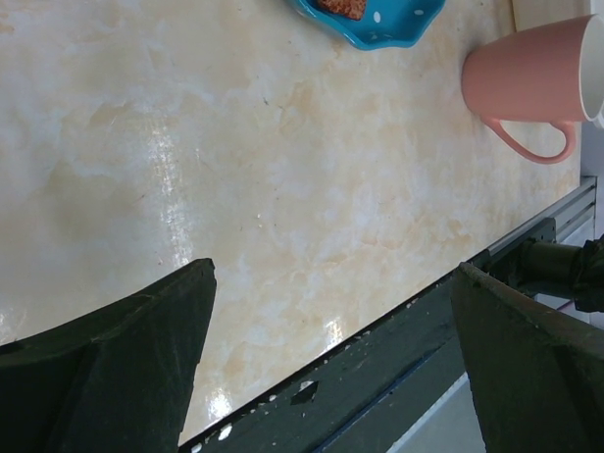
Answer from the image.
1. Measured only along the gripper's pointing direction, how far away from the fingertips is the blue plate at x=406, y=4?
Options: 11.0 cm | 23.9 cm
23.9 cm
2. What lateral offset separates the mug at x=533, y=77 from the gripper's fingertips?
Options: left 16.3 cm | right 16.3 cm
right 16.3 cm
3. Along the gripper's pointing direction, how far is the fingertip plane from the mug at x=533, y=77?
Options: 8.7 cm | 13.9 cm | 22.1 cm
22.1 cm
4. Determine the left-right offset of the blue plate at x=406, y=4 from the fingertips.
Options: right 5.7 cm | left 5.7 cm
right 5.7 cm
